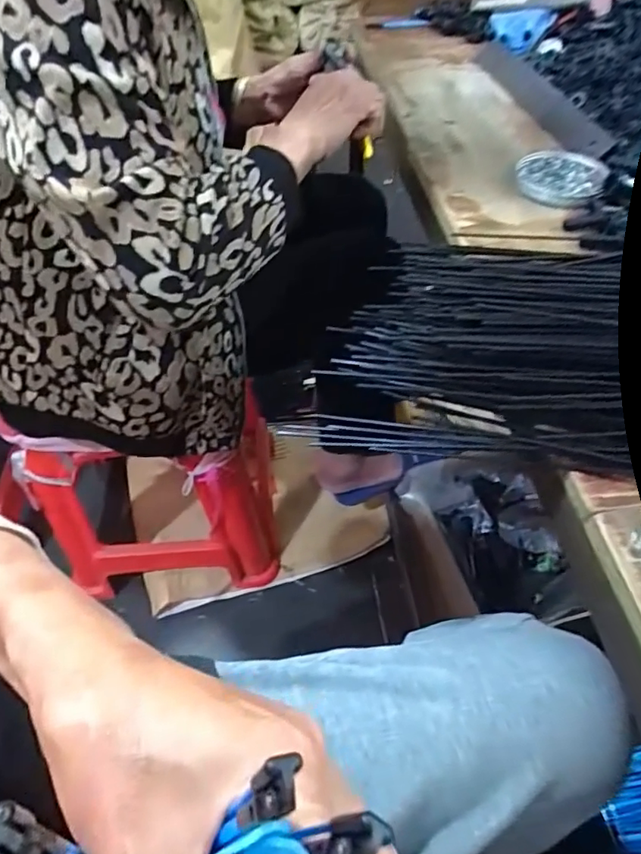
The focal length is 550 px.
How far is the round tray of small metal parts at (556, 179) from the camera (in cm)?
56.2
